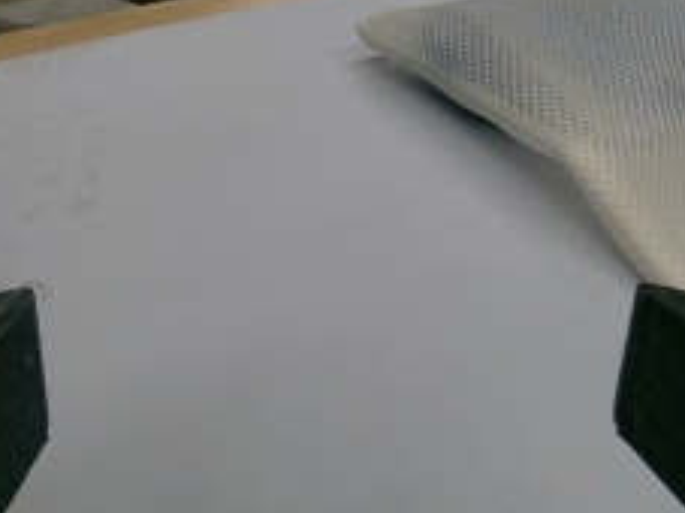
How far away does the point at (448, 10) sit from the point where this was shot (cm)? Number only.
33.9

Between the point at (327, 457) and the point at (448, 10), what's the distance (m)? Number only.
0.241

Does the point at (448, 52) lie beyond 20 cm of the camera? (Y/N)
Y

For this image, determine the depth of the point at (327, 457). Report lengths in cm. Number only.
18.8

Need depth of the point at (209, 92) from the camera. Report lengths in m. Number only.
0.355

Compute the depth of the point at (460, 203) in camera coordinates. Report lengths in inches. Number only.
11.0

